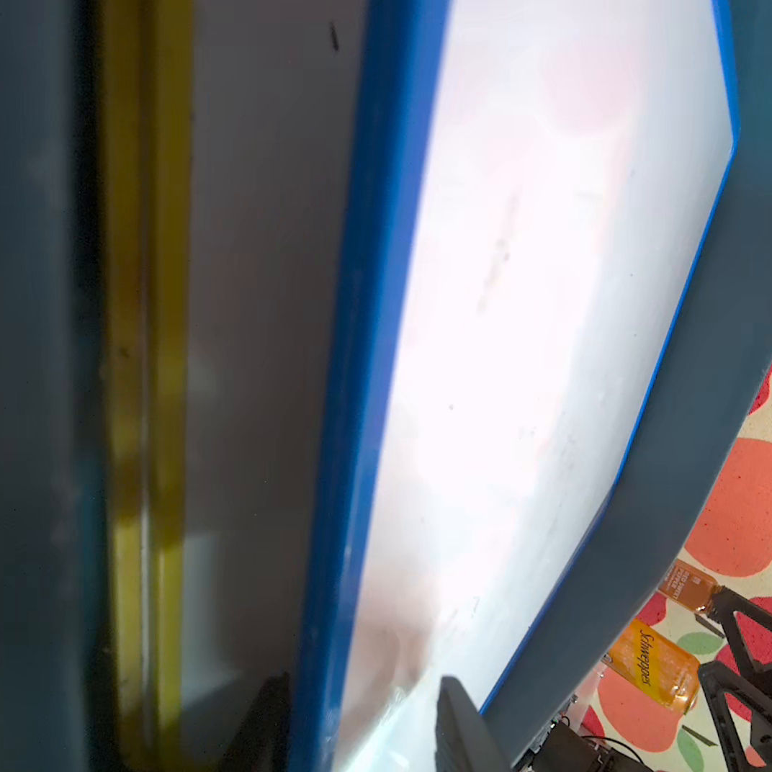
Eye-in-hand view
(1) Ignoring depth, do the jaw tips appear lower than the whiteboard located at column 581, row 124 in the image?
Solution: Yes.
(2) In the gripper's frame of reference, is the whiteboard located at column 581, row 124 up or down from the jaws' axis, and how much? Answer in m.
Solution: 0.093 m up.
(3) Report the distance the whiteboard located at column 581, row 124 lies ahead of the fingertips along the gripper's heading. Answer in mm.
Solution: 27 mm.
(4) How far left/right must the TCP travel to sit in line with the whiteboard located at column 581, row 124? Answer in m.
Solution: 0.034 m to the right.
